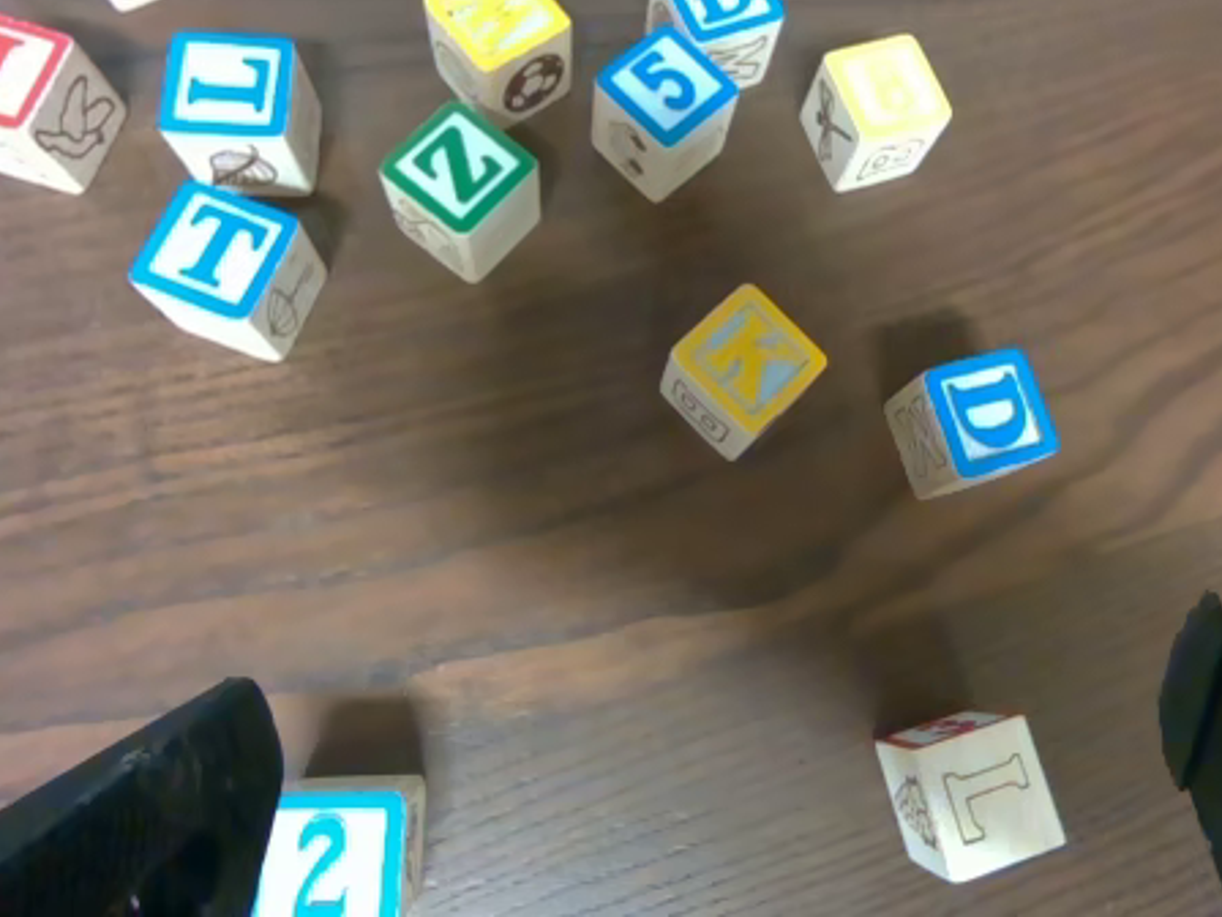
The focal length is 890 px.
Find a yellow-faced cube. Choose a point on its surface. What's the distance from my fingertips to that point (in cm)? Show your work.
Where the fingertips would meet: pixel (701, 747), depth ≈ 9.5 cm
Yellow-faced cube: pixel (746, 367), depth ≈ 22.5 cm
Ahead = object depth − fingertip depth = 22.5 − 9.5 = 13.0 cm
Right of the fingertips ≈ 1.1 cm
Down from the fingertips ≈ -4.9 cm
Straight-line distance = √(ahead² + right² + down²) = √(13.0² + 1.1² + (-4.9)²) = 13.9 cm
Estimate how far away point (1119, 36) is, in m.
0.316
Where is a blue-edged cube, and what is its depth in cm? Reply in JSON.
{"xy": [230, 274], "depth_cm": 21.0}
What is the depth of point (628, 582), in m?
0.236
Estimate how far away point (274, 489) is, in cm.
22.8
